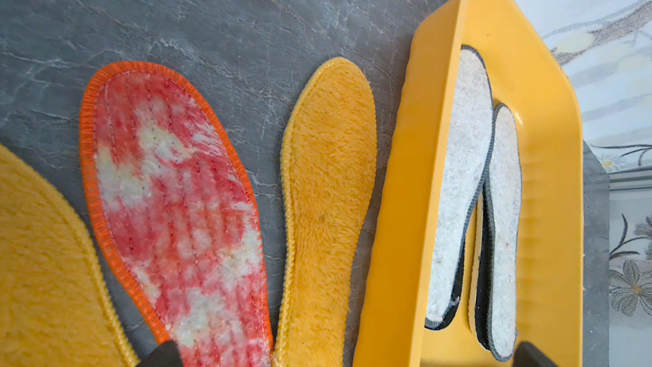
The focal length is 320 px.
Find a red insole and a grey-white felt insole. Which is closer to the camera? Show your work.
Red insole: pixel (171, 202), depth ≈ 16.2 cm
Grey-white felt insole: pixel (472, 108), depth ≈ 30.7 cm
Compare the depths: 16.2 < 30.7
Closer: red insole
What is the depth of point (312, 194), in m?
0.21
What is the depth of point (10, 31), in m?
0.14
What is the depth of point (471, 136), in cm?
29.9
